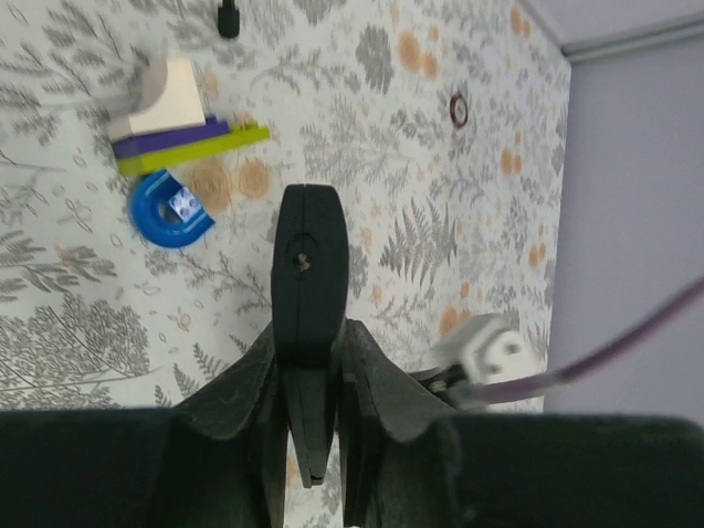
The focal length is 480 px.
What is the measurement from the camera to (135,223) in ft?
0.932

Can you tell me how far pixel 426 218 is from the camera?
538mm

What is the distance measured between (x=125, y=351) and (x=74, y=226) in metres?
0.081

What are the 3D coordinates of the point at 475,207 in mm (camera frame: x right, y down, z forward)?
(160, -74, 626)

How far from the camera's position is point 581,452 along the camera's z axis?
0.106ft

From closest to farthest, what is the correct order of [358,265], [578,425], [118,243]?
[578,425] < [118,243] < [358,265]

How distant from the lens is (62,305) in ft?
0.841

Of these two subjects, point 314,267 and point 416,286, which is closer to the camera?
point 314,267

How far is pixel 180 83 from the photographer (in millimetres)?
271

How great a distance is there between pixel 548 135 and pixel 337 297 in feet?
2.726

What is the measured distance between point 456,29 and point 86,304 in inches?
20.00

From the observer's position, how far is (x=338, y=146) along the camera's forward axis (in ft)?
1.384

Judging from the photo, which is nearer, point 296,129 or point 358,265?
point 296,129

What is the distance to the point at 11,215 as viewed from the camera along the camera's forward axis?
0.236 meters

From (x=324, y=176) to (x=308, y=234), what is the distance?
0.332 metres

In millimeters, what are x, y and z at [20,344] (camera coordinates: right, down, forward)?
(-176, 43, 241)

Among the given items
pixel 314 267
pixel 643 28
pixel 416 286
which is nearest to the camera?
pixel 314 267

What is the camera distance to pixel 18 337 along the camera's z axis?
0.240 meters

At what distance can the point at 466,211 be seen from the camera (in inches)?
23.98

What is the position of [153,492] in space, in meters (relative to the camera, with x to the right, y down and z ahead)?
(-0.016, 0.018, 0.036)

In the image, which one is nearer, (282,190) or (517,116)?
(282,190)

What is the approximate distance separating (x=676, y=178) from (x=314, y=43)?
685 mm

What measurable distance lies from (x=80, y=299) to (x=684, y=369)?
85.3cm
